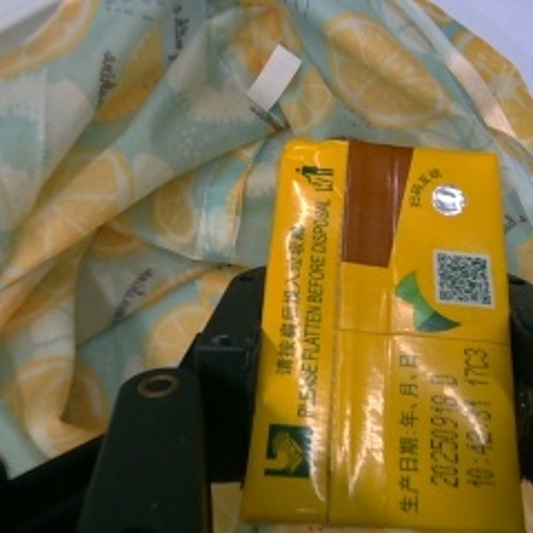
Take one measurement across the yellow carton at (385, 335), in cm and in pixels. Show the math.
Actual size ~ 4.0 cm
Edges: (262, 331), (506, 339)
Size in the image = sqrt((506 - 262)**2 + (339 - 331)**2) = 244 px
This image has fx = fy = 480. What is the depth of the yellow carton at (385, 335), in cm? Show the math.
Distance = focal length * actual size / size in the image = 480 * 4.0 / 244 = 7.9 cm
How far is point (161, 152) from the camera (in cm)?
15.1
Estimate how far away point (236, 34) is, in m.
0.17
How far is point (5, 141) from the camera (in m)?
0.12
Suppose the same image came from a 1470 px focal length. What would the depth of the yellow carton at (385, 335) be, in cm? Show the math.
Distance = focal length * actual size / size in the image = 1470 * 4.0 / 244 = 24.1 cm
